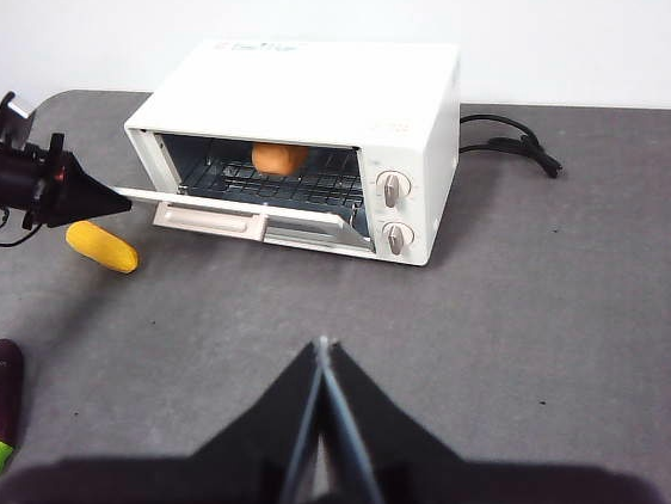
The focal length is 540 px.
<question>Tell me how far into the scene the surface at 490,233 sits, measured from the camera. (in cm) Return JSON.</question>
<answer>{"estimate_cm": 70.7}</answer>
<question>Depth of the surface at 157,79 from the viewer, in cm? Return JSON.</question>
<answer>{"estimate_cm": 106.1}</answer>
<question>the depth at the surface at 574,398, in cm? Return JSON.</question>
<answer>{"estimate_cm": 54.3}</answer>
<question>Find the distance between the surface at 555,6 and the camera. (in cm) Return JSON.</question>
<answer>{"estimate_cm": 76.7}</answer>
